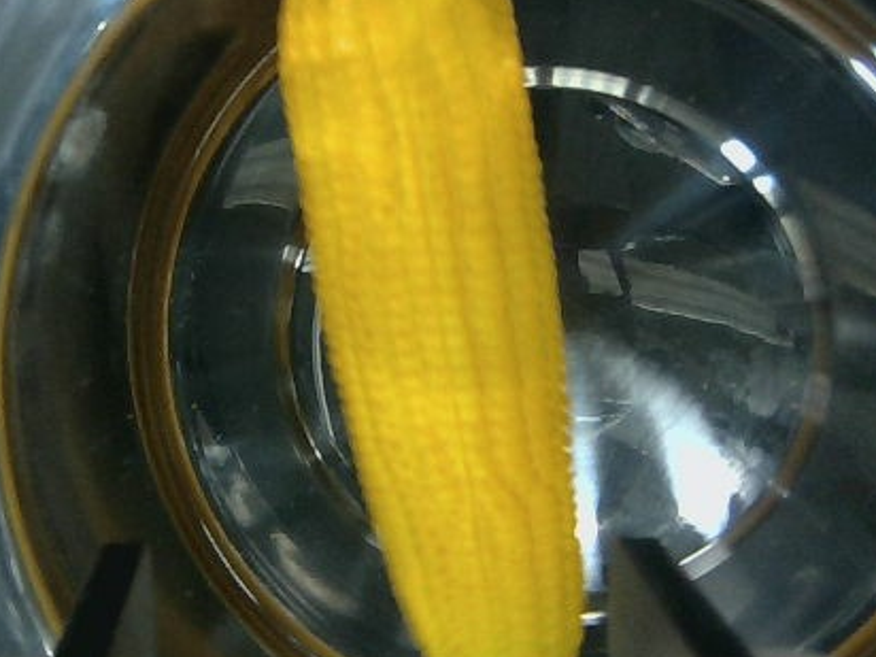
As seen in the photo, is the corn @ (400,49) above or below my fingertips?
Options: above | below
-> above
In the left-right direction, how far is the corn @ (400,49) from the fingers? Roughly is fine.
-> Right 8 millimeters
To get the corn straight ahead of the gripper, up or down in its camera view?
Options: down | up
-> up
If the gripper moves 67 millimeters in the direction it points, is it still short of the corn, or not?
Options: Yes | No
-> No
